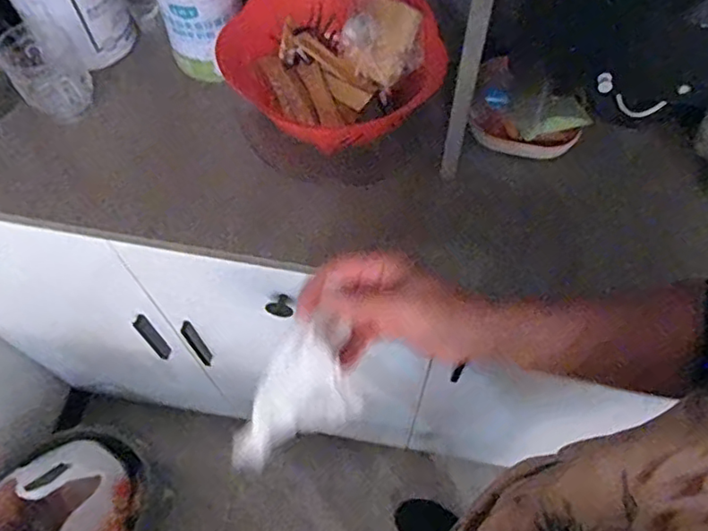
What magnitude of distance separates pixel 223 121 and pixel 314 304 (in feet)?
1.916

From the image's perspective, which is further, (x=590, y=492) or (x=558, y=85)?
(x=558, y=85)

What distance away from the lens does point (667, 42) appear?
637mm

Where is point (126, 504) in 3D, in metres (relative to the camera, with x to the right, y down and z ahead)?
(-0.470, 0.498, 1.240)

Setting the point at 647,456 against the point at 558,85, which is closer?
the point at 647,456

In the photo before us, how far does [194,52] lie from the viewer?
0.743m

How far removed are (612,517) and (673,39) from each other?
0.575m

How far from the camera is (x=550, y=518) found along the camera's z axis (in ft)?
1.001

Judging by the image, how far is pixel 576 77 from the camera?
699 mm

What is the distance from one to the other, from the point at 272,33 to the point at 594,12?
377mm

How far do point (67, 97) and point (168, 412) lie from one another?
87.3 centimetres

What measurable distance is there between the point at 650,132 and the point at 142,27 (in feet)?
2.240

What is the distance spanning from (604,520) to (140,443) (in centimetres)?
127.2

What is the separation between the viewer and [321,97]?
674mm

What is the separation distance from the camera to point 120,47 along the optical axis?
789 millimetres

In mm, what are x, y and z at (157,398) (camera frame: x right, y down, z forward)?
(-453, 309, 1382)

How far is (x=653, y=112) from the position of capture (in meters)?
0.701

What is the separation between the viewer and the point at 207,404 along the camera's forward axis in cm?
130.4

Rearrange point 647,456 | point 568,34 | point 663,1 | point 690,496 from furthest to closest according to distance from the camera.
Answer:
point 568,34 > point 663,1 > point 647,456 > point 690,496

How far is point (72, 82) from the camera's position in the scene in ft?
2.452

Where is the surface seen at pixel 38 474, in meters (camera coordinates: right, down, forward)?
(-0.558, 0.371, 1.071)

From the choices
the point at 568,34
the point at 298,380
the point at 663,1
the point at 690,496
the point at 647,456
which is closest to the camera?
the point at 690,496

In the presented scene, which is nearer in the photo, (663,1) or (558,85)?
(663,1)
